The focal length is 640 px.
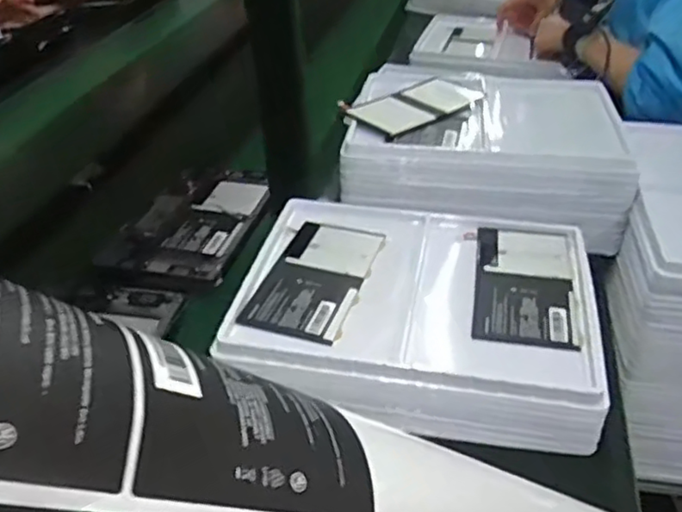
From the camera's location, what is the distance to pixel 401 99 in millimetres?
803

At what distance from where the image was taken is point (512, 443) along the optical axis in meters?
0.538

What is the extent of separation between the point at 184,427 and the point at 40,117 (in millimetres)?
1179

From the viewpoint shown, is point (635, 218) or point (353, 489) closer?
point (353, 489)

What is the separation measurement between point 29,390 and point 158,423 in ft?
0.111

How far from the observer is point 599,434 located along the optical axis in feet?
1.706

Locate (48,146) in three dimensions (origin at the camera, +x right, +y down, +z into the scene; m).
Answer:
(-0.543, -0.202, 1.199)

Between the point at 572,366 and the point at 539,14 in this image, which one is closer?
the point at 572,366

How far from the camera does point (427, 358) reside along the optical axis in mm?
532

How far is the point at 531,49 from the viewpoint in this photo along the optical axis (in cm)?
117.1

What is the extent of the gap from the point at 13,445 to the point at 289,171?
0.632 meters

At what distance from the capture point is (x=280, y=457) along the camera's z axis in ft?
0.628

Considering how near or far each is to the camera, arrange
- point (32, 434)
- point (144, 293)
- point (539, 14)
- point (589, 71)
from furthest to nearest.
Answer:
point (539, 14)
point (589, 71)
point (144, 293)
point (32, 434)

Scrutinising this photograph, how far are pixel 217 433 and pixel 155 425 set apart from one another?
0.062 ft

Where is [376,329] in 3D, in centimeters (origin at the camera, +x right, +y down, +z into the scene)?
(3.1, 6.4, 56.4)

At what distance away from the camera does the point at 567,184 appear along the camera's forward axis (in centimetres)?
71.5

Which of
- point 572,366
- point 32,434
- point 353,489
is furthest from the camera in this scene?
point 572,366

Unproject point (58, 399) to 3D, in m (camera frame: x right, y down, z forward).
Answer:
(-0.069, 0.035, 0.157)

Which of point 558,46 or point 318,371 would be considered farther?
point 558,46

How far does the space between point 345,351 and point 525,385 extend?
0.483 feet

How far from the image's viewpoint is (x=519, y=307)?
1.911 ft

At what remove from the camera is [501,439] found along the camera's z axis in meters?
0.539

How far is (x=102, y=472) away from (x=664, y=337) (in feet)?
2.111
